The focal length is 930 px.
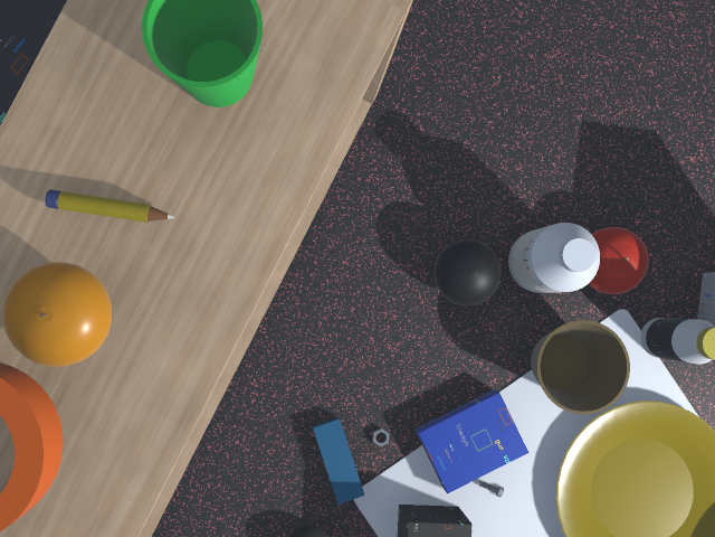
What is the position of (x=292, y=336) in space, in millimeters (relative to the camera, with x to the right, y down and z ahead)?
(-67, 70, 954)

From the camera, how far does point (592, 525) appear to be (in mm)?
957

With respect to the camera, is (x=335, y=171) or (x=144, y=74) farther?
(x=335, y=171)

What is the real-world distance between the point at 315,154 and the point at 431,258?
349mm

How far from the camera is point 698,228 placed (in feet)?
3.231

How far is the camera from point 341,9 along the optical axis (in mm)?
645

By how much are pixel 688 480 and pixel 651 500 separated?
1.74 inches

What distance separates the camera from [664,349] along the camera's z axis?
36.14 inches

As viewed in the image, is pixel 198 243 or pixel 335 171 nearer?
pixel 198 243

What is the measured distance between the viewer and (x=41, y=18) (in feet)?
6.011

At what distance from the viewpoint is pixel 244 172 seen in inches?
25.06

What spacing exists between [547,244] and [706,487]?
32.5 centimetres

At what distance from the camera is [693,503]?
38.10 inches

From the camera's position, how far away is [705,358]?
86.1cm

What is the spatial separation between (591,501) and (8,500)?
60.9 cm

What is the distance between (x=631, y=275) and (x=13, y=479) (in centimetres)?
60.7

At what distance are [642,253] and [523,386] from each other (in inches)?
7.13

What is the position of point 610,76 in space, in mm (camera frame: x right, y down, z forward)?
(267, -202, 985)

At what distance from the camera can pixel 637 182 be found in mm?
982

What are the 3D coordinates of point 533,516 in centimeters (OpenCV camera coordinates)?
(18.2, 25.6, 96.1)
